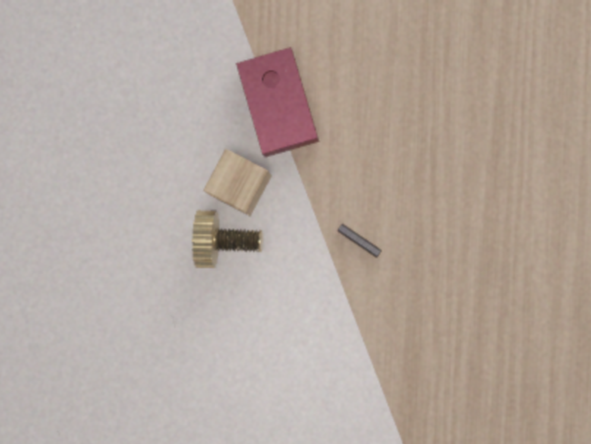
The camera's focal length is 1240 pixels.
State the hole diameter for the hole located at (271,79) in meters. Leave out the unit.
0.012

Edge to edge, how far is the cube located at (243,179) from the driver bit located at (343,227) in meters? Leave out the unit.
0.056

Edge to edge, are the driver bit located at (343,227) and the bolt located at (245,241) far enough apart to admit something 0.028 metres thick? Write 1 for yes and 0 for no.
1

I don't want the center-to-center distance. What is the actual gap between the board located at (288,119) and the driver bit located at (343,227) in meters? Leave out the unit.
0.058

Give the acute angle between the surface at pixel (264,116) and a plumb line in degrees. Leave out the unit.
90

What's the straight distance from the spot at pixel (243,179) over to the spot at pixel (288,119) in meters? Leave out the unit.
0.052

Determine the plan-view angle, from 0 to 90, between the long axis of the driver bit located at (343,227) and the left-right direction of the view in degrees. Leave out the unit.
34

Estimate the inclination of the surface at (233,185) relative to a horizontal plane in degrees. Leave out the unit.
0

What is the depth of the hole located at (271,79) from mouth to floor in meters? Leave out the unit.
0.006

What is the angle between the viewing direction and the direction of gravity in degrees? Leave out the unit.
6

